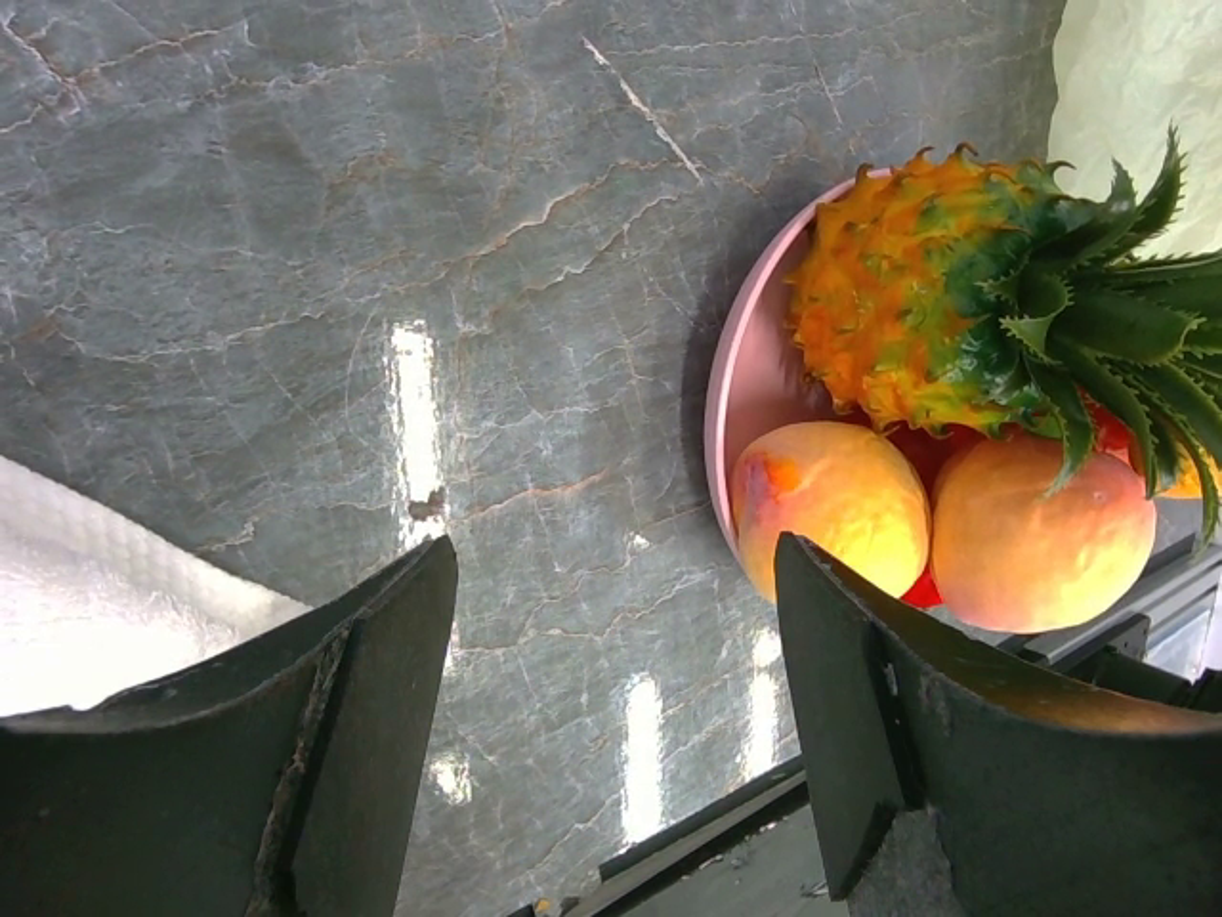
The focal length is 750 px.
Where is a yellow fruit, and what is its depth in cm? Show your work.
Pixel: (829, 482)
Opposite edges: (734, 513), (927, 507)
Apparent size = sqrt((927 - 734)^2 + (513 - 507)^2) = 193 px
Actual size: about 6.9 cm
Distance = focal length * actual size / apparent size = 750 * 6.9 / 193 = 26.8 cm
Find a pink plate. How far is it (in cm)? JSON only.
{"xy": [760, 392], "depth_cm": 31.7}
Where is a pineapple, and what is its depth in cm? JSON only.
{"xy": [978, 297], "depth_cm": 22.6}
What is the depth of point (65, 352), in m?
0.183
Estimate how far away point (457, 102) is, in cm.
22.4
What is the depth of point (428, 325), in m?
0.234
